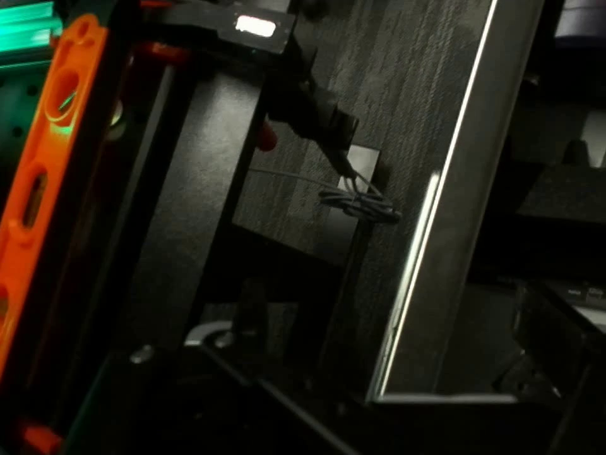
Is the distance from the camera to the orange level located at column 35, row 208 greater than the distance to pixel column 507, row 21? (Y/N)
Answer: Y
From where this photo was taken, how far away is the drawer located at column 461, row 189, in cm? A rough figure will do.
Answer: 16cm
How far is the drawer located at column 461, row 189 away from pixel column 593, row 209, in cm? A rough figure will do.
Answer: 6cm
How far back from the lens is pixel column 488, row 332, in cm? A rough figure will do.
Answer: 22cm
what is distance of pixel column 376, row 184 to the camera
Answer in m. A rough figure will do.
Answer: 1.07m
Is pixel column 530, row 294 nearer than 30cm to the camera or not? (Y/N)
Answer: Y
